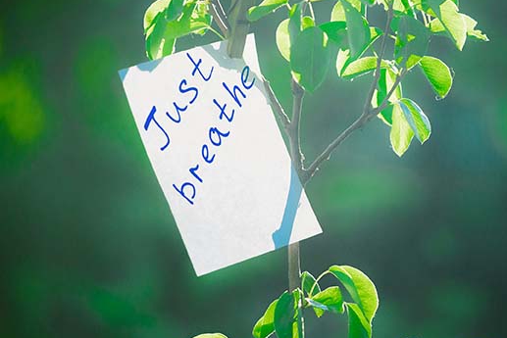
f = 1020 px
The white paper note measures 6.9 cm across.
At its longest, the tree branch located at (349, 132) measures roughly 8.0 cm.
To grasp the tree branch located at (349, 132), the gripper must open about 0.4 cm.
By my estimate, the thin twig located at (379, 61) is 51.9 cm from the camera.
